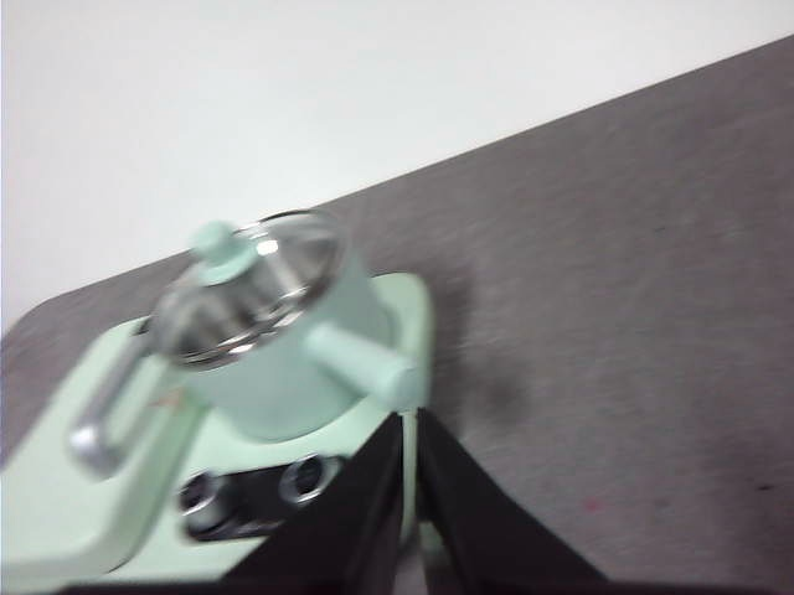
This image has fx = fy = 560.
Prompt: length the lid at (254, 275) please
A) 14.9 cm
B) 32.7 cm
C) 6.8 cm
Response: A)

